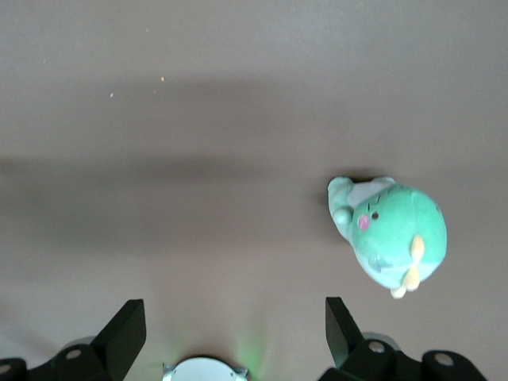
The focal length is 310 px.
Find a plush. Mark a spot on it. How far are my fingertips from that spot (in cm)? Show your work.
Where the fingertips would meet: pixel (235, 303), depth ~ 16.4 cm
Plush: pixel (392, 224), depth ~ 32.7 cm
Forward = object depth - fingertip depth = 32.7 - 16.4 = 16.3 cm
Right of the fingertips ~ 15.7 cm
Down from the fingertips ~ -2.5 cm
Distance = sqrt(forward**2 + right**2 + down**2) = sqrt(16.3**2 + 15.7**2 + (-2.5)**2) = 22.8 cm
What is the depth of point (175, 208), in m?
0.516
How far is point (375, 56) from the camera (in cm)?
40.9
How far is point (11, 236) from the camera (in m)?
0.554
